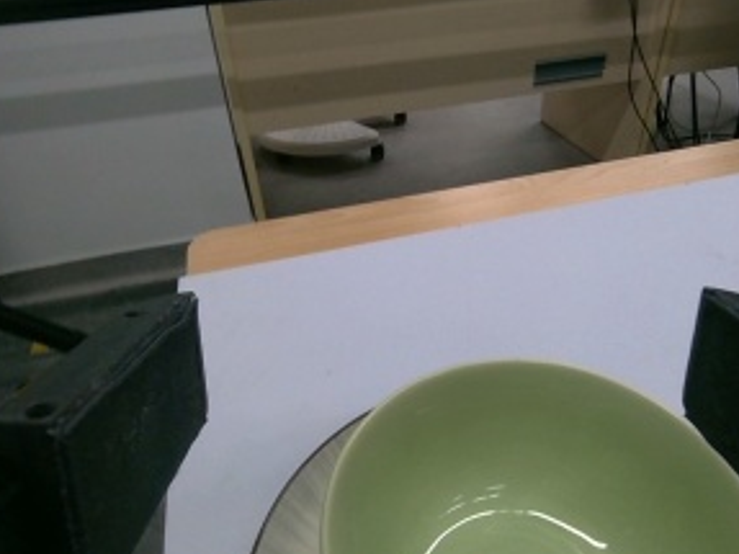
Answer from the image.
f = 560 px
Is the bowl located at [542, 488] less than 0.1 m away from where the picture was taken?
no

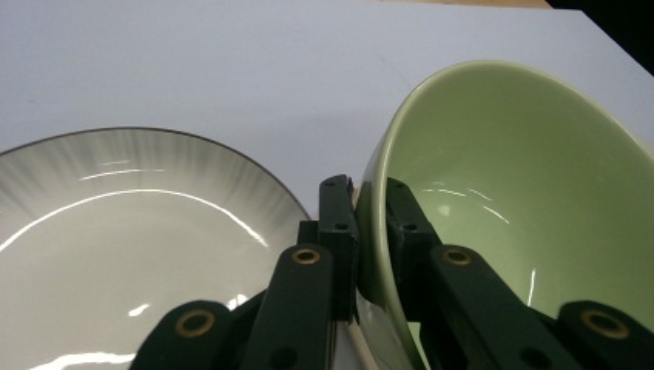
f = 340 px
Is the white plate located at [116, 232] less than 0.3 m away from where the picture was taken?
yes

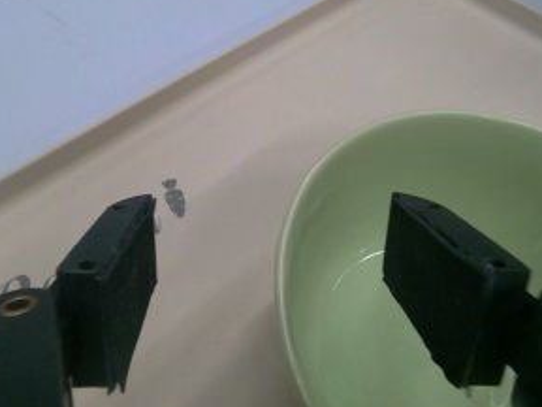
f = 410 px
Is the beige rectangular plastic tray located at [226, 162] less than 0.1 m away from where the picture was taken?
no

